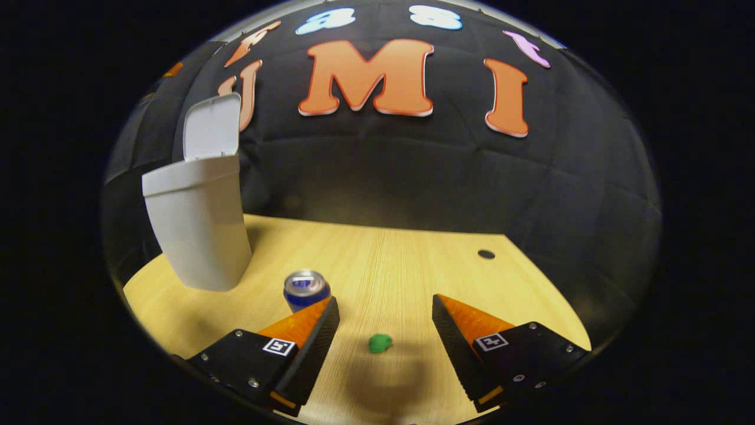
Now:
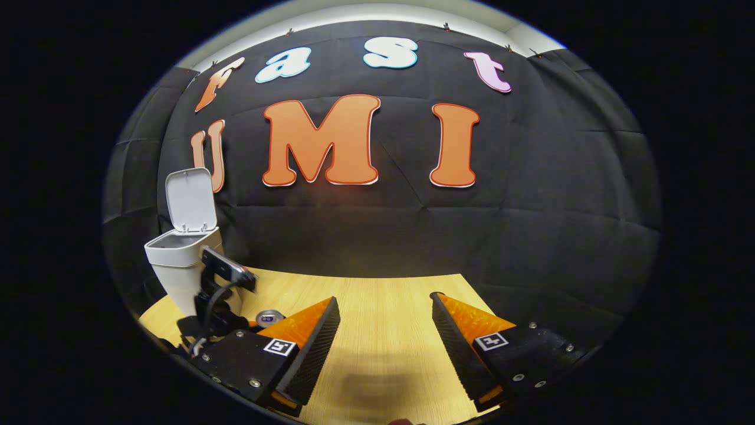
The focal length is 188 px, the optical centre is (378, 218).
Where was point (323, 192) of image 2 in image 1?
[368, 122]
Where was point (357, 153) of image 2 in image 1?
[410, 85]
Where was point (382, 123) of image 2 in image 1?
[436, 64]
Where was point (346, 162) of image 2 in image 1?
[398, 92]
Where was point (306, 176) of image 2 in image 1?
[351, 103]
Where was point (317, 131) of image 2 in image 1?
[367, 64]
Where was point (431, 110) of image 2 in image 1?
[483, 62]
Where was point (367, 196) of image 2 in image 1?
[418, 131]
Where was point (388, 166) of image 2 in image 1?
[442, 102]
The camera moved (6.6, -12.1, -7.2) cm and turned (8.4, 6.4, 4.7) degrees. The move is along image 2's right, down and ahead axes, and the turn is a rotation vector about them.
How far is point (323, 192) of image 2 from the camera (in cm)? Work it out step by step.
Same point in image 1: (368, 122)
Lens distortion: too large to triangulate
Depth by eye ≈ 51.6 cm
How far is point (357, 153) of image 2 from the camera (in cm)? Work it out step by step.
Same point in image 1: (410, 85)
Lens distortion: too large to triangulate
Depth by eye ≈ 48.3 cm
